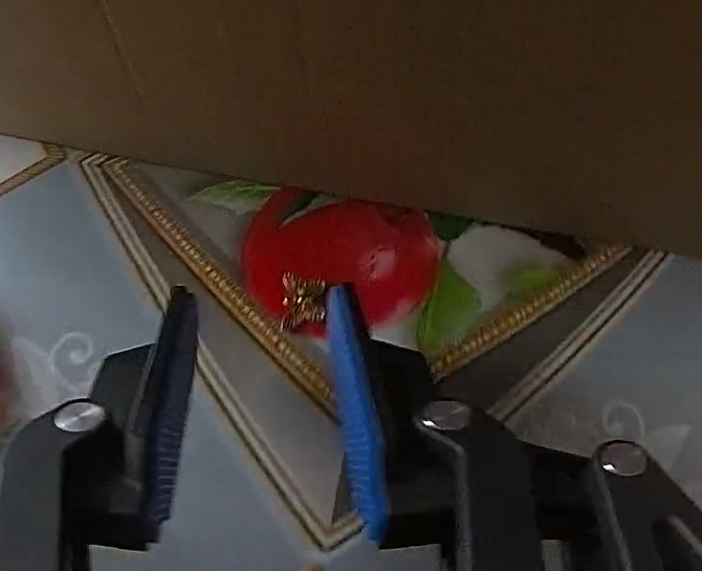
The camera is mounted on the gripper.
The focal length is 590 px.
The spot at (641, 73) lies at roughly 95 mm from the camera.
The distance from the spot at (659, 457) to the spot at (672, 305) is 39 mm.
The spot at (83, 508) and the spot at (641, 73) are 112 mm apart.
